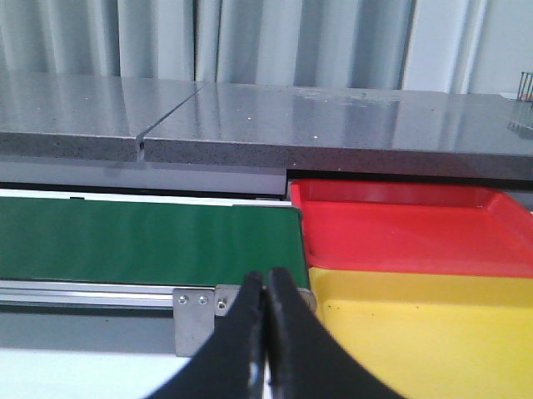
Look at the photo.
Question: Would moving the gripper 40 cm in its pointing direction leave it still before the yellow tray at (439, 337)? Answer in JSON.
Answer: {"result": false}

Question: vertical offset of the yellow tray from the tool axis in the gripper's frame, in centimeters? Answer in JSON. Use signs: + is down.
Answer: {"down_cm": 18.7}

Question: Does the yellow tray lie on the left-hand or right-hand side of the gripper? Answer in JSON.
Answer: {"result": "right"}

